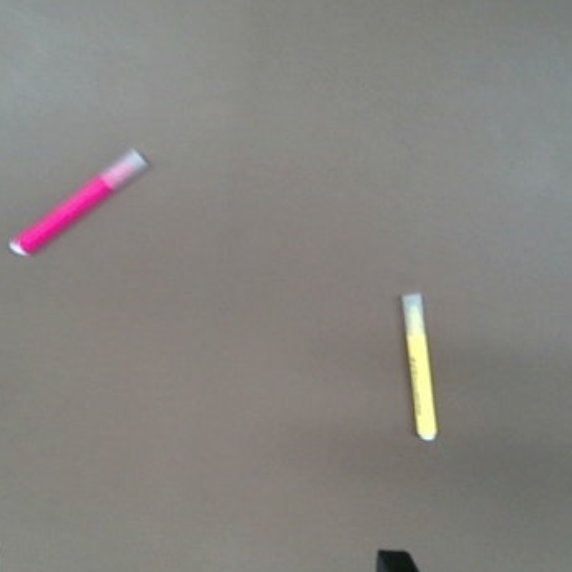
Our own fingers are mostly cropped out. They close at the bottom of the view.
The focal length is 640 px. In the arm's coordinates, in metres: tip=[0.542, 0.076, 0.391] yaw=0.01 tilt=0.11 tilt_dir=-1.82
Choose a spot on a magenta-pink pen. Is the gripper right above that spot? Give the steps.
Magenta-pink pen: at (130, 163)
Where the gripper would land: (231, 296)
Error right in the image ~ -0.083 m
Error up in the image ~ 0.113 m
Image right, in the arm's axes = (cos(yaw), sin(yaw)) = (cos(0.01), sin(0.01)) = (1.000, 0.010)
Image up, in the arm's axes = (-sin(yaw), cos(yaw)) = (-0.010, 1.000)
Move = error right * image right + error up * image up = -0.083 * (1.000, 0.010) + 0.113 * (-0.010, 1.000) = (-0.084, 0.112) m
Goal = tip + move = (0.542, 0.076) + (-0.084, 0.112) = (0.458, 0.188) m
Distance to move = sqrt((-0.084)**2 + 0.112**2) = 0.140 m
Lined up (within 0.02 m)? 0.140 >= 0.02, so no
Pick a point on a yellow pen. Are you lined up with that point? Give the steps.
Yellow pen: at (410, 302)
Where the gripper would land: (231, 296)
Error right in the image ~ 0.153 m
Error up in the image ~ -0.007 m
Image right, in the arm's axes = (cos(yaw), sin(yaw)) = (cos(0.01), sin(0.01)) = (1.000, 0.010)
Image up, in the arm's axes = (-sin(yaw), cos(yaw)) = (-0.010, 1.000)
Move = error right * image right + error up * image up = 0.153 * (1.000, 0.010) + (-0.007) * (-0.010, 1.000) = (0.153, -0.005) m
Goal = tip + move = (0.542, 0.076) + (0.153, -0.005) = (0.695, 0.071) m
Distance to move = sqrt(0.153**2 + (-0.005)**2) = 0.153 m
Lined up (within 0.02 m)? 0.153 >= 0.02, so no
